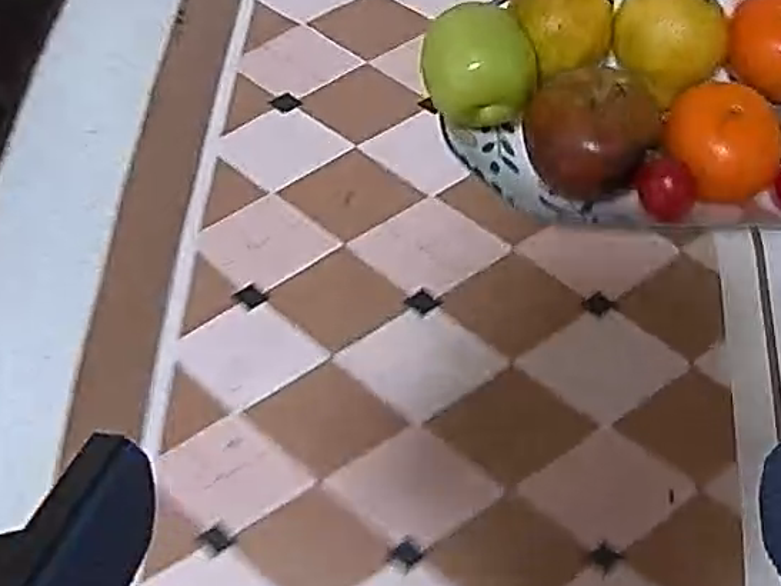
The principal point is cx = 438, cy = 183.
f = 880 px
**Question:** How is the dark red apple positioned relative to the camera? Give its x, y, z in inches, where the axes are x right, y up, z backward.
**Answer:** 2.4, 1.2, -15.2

